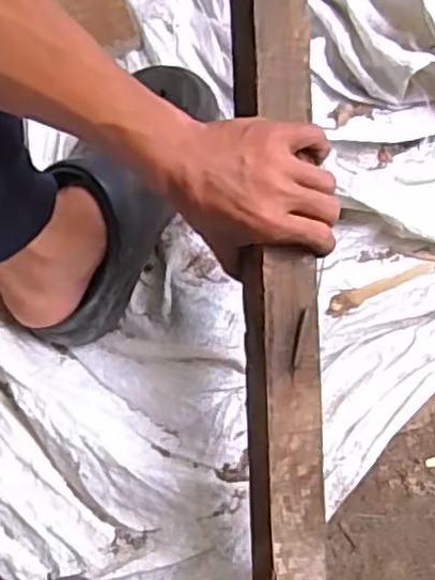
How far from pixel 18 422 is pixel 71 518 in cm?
9.9

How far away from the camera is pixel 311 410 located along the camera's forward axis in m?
0.539

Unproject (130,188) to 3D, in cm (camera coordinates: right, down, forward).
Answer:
(-7.4, -8.7, 66.0)

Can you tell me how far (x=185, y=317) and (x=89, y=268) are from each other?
0.101 meters

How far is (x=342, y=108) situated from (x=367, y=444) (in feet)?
1.042

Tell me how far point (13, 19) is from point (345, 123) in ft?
1.285

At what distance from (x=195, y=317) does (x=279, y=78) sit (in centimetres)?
24.1

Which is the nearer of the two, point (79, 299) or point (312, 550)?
point (312, 550)

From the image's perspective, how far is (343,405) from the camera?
0.664m

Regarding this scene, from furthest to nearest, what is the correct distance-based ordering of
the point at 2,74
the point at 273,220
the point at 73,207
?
the point at 73,207 → the point at 273,220 → the point at 2,74

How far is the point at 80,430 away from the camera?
66.0cm

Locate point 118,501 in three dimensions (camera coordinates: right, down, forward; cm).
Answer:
(-8.9, 19.2, 66.8)

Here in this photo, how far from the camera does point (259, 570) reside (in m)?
0.549

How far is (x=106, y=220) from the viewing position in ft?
2.174

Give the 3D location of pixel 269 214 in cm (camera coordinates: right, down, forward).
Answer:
(3.7, -5.1, 51.2)

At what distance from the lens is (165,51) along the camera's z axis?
0.764m

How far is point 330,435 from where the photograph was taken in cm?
66.3

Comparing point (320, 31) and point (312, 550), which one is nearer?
point (312, 550)

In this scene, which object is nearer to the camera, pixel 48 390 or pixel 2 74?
pixel 2 74

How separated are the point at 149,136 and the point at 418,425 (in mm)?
376

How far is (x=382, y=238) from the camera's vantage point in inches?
27.39

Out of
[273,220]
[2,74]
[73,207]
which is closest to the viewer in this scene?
[2,74]

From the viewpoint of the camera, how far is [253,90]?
0.554 m
